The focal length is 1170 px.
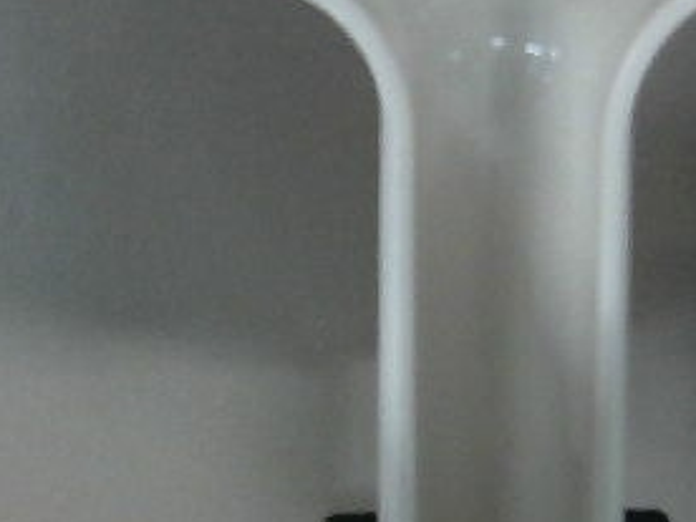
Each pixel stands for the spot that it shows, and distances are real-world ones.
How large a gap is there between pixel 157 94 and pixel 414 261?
78 millimetres

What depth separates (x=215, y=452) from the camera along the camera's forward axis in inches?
8.88

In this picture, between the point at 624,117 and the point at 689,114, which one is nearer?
the point at 624,117

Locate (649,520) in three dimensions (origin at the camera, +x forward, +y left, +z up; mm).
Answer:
(151, -40, -34)

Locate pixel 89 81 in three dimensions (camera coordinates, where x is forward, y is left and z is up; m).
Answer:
(0.216, 0.047, 0.032)

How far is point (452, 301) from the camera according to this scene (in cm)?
15.9

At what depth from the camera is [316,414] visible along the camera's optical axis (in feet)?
0.73

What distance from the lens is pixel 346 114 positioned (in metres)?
0.21

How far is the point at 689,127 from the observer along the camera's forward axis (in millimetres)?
210

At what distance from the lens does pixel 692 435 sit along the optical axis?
21.9cm

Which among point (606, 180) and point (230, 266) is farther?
point (230, 266)

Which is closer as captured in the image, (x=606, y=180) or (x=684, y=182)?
(x=606, y=180)

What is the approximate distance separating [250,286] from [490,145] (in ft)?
0.25

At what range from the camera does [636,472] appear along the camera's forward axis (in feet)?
0.73

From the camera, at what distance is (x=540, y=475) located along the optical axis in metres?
0.16

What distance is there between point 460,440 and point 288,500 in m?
0.07

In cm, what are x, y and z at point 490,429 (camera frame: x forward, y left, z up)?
(15.9, -2.0, -2.3)

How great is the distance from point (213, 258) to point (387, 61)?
0.252 feet

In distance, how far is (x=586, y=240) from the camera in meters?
0.15

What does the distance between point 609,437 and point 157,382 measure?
10.0cm
